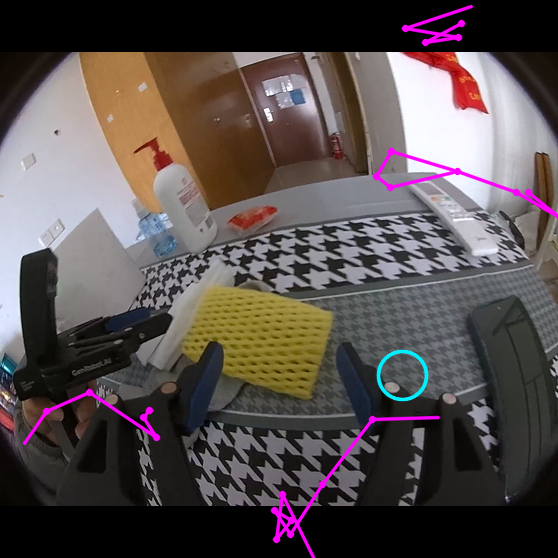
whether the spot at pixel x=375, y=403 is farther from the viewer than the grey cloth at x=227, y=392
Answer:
no
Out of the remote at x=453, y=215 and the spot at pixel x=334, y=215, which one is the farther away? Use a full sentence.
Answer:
Checking the remote at x=453, y=215 against the spot at pixel x=334, y=215, the farther from the camera turns out to be the spot at pixel x=334, y=215.
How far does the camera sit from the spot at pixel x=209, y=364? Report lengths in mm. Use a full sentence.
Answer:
Looking through the camera, the spot at pixel x=209, y=364 is about 93 mm away.
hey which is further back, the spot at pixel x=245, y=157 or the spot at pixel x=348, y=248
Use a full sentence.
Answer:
Looking at the spot at pixel x=245, y=157 and the spot at pixel x=348, y=248, the one further back is the spot at pixel x=245, y=157.
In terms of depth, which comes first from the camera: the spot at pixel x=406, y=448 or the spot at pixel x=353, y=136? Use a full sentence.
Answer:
Between the spot at pixel x=353, y=136 and the spot at pixel x=406, y=448, the nearer to the camera turns out to be the spot at pixel x=406, y=448.
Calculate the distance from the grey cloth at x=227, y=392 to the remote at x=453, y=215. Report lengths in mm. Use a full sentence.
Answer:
The direct distance between the grey cloth at x=227, y=392 and the remote at x=453, y=215 works out to 307 mm.
